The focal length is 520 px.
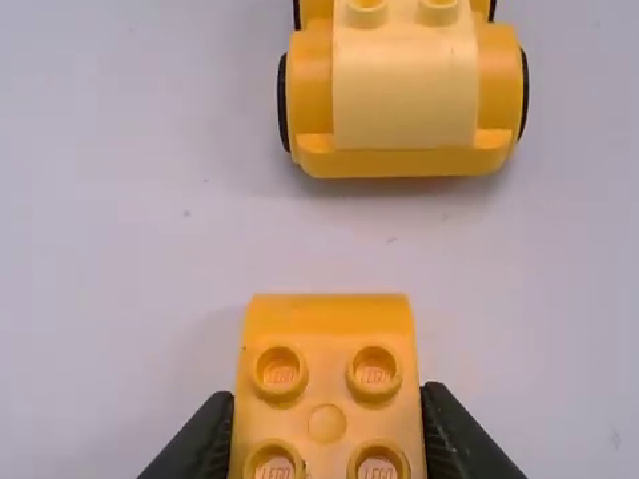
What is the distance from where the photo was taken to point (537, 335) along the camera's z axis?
0.373ft

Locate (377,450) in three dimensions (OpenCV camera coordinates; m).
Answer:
(0.009, 0.034, 0.083)

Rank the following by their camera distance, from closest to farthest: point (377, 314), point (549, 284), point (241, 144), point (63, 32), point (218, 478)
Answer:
point (218, 478)
point (377, 314)
point (549, 284)
point (241, 144)
point (63, 32)

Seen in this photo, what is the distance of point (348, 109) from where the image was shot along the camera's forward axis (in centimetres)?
11.6

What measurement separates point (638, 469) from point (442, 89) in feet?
0.277

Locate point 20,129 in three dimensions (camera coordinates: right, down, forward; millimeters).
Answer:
(-95, -35, 164)

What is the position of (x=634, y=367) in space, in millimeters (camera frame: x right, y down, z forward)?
(66, 27, 108)

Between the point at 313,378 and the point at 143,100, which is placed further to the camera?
the point at 143,100

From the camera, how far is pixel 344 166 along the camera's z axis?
0.126m

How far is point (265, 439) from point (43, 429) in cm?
5.8

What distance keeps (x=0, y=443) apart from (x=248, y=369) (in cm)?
6.0

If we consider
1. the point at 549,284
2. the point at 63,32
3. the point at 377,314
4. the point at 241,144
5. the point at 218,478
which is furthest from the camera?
the point at 63,32

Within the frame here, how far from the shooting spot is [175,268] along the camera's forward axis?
0.130 meters

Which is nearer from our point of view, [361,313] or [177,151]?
[361,313]

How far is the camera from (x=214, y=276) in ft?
0.421

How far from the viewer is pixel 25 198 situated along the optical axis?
0.483 ft

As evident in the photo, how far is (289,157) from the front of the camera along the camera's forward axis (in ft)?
0.488

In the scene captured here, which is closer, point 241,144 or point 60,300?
point 60,300

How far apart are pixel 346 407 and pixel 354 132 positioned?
6.1 cm

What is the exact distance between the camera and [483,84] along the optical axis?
0.376 ft

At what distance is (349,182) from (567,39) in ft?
0.310

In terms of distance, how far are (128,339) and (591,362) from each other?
0.336 ft

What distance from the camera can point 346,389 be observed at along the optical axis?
0.295 feet
